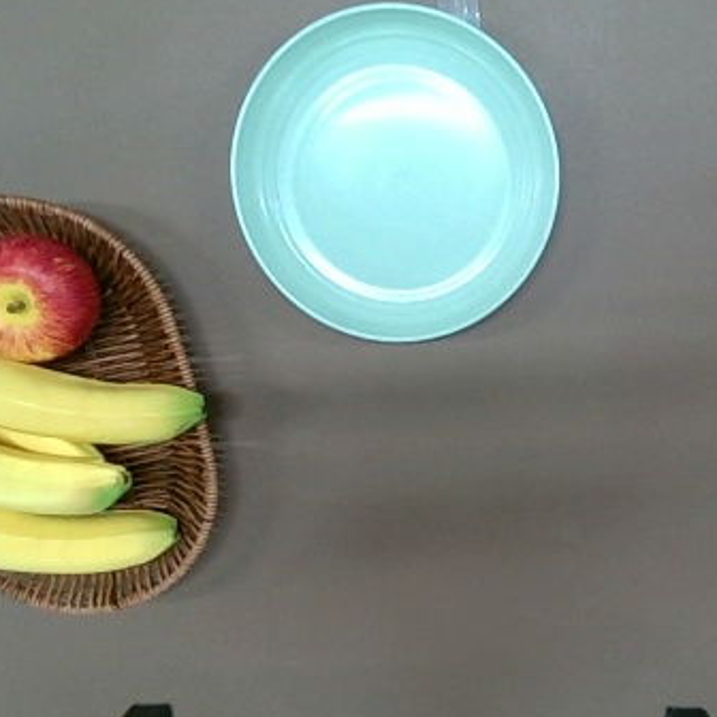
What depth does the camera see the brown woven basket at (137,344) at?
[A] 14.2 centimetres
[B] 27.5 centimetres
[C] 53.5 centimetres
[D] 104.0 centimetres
[C] 53.5 centimetres
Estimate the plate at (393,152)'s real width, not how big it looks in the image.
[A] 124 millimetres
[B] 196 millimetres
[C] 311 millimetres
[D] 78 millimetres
[B] 196 millimetres
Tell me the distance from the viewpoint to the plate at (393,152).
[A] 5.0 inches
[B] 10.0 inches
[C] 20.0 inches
[C] 20.0 inches
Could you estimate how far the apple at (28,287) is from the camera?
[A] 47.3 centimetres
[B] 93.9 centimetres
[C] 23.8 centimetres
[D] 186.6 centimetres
[A] 47.3 centimetres
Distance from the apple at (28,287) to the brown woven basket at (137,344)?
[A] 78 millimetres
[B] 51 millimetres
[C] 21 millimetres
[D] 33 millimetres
[A] 78 millimetres
